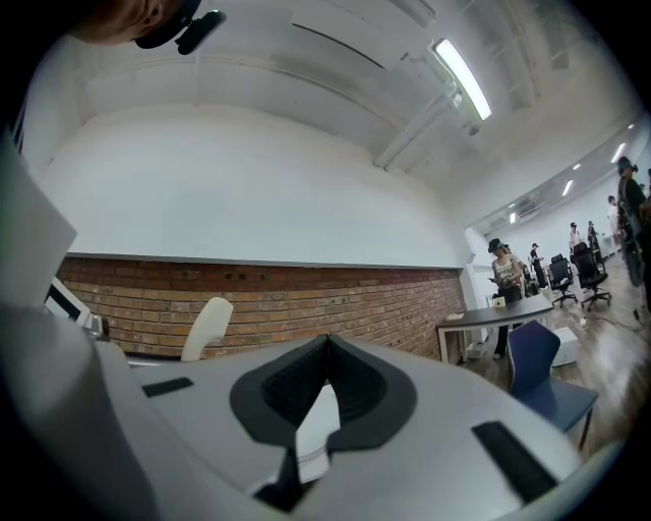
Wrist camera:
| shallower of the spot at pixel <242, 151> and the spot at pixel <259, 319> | spot at pixel <259, 319> |
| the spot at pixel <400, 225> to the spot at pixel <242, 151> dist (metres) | 1.633 |
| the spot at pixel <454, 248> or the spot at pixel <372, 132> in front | spot at pixel <372, 132> |
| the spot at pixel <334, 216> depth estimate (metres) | 1.131 |
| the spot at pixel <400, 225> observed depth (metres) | 1.555 |
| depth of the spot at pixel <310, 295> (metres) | 0.976 |
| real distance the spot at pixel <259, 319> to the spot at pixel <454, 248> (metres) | 3.073 |
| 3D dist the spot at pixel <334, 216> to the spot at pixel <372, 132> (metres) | 1.632 |
